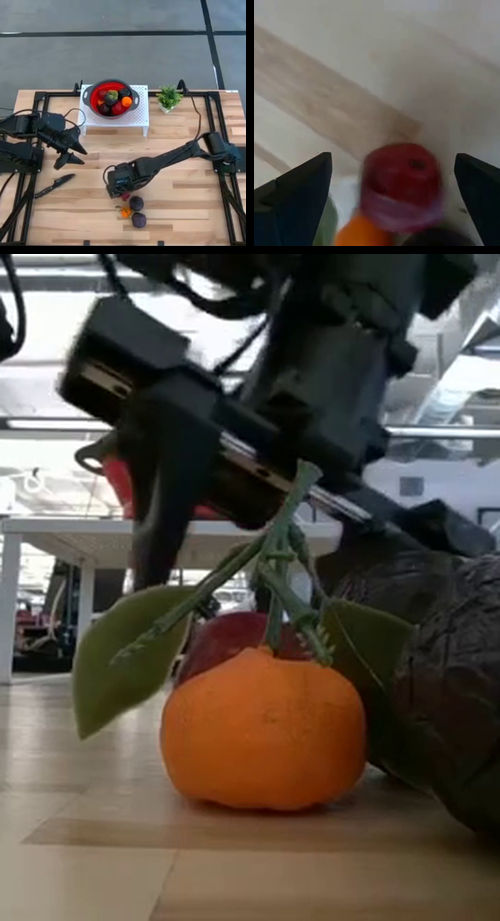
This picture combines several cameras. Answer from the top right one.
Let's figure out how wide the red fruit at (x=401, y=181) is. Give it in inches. 1.7 in
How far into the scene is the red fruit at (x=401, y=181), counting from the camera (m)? 0.109 m
